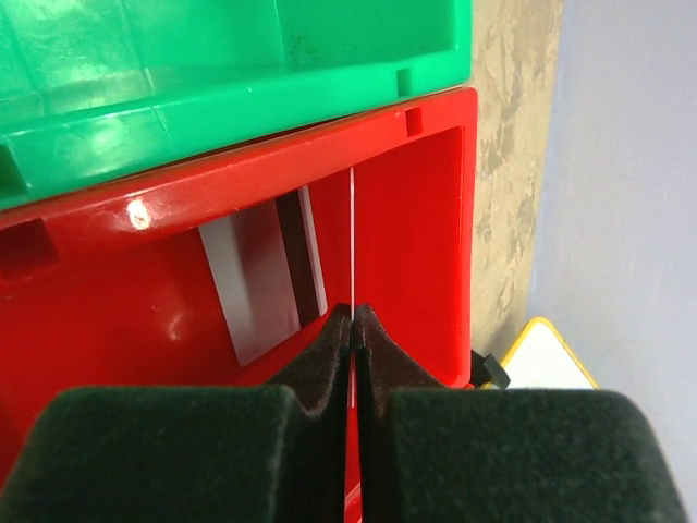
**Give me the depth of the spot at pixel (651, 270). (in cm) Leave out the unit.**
37.9

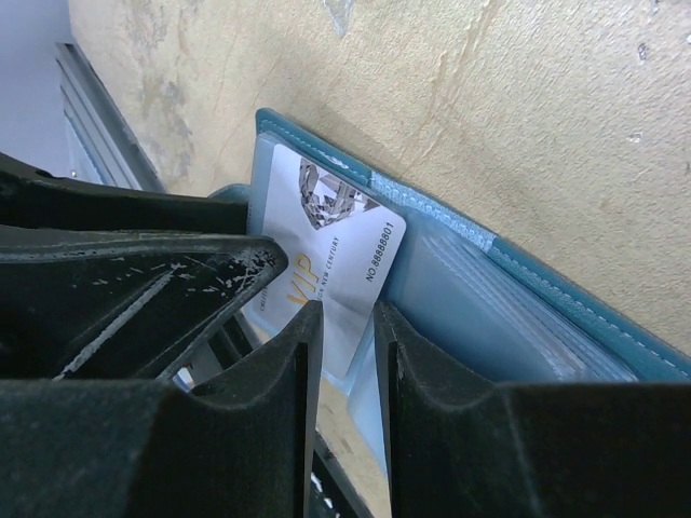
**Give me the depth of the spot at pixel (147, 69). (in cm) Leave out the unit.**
27.0

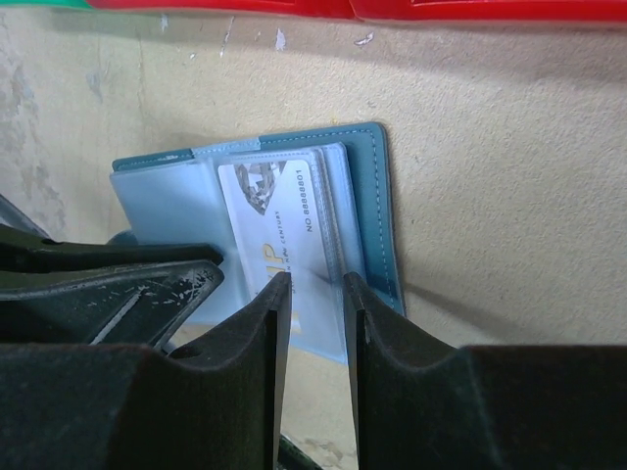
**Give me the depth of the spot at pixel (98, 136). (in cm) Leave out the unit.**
25.2

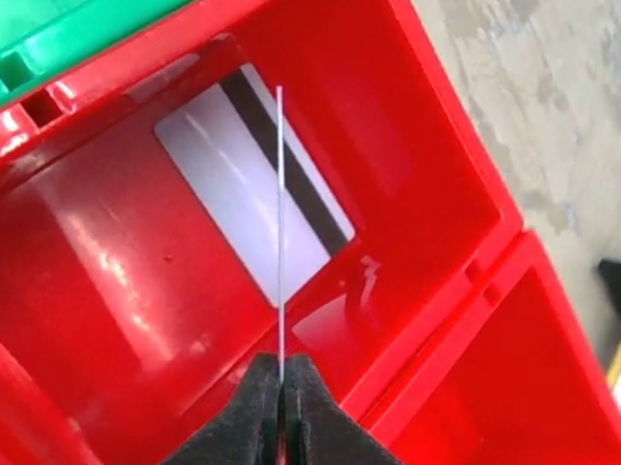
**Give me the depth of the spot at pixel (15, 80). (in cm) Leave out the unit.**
14.3

